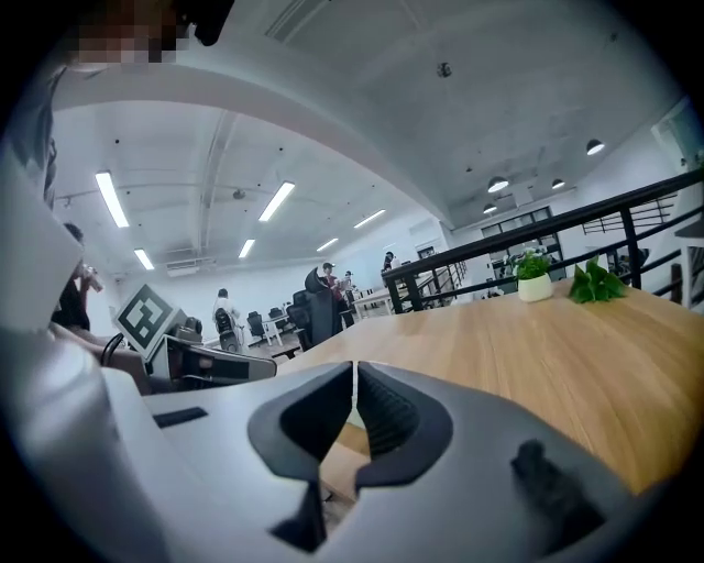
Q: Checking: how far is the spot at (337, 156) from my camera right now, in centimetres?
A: 300.7 cm.
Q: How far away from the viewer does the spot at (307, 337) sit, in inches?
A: 60.1 in.
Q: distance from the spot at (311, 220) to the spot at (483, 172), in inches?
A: 214.1 in.
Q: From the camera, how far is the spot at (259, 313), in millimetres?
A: 5208 mm.
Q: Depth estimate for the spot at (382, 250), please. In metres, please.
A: 5.626 m.
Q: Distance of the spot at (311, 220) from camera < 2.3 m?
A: No.
